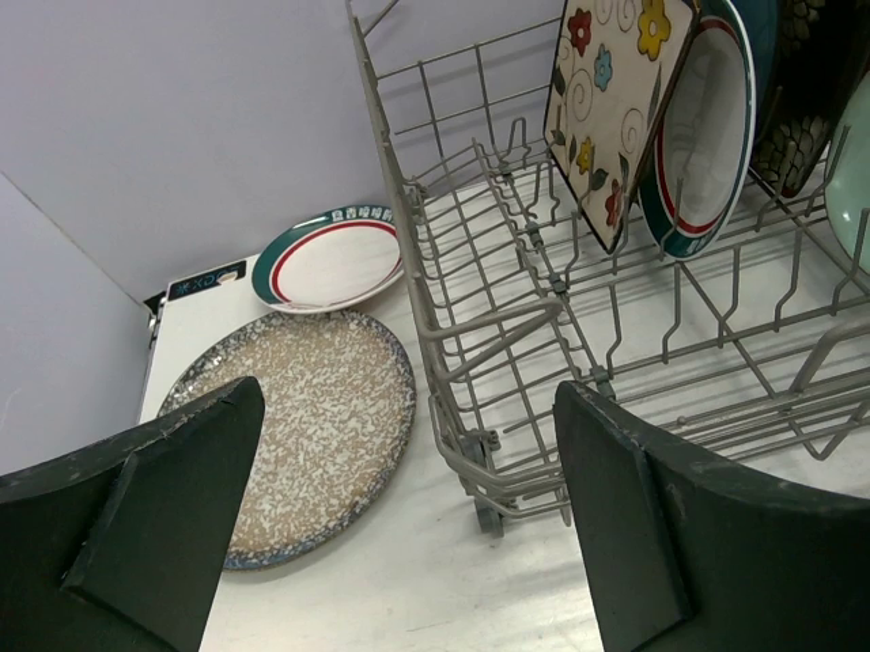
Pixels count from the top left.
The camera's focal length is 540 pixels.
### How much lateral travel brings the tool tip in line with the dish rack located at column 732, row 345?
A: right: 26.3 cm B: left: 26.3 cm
A: right: 26.3 cm

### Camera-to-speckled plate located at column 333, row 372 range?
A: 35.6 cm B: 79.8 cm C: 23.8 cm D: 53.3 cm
D: 53.3 cm

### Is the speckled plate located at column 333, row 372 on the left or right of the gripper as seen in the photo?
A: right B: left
B: left

